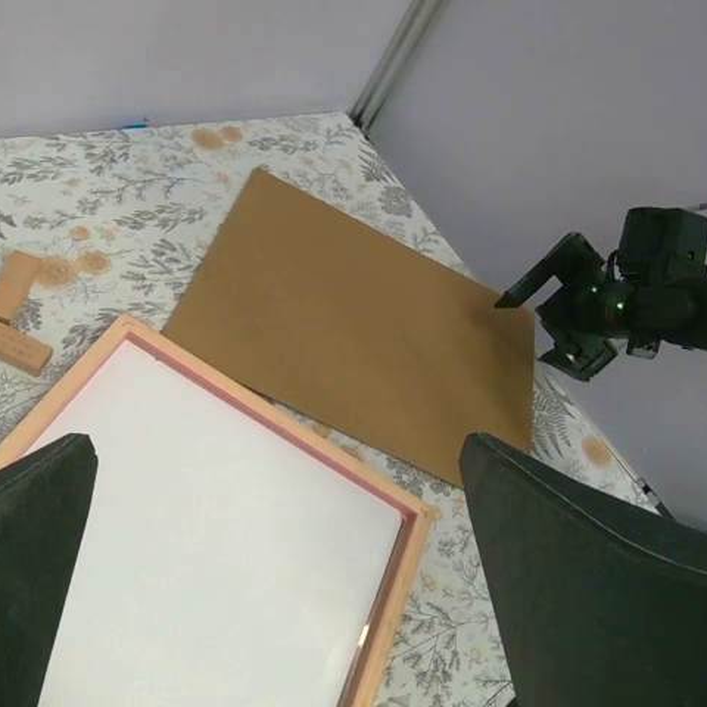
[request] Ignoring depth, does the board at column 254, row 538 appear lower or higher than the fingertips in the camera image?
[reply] lower
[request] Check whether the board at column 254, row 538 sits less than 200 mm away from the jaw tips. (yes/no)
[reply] no
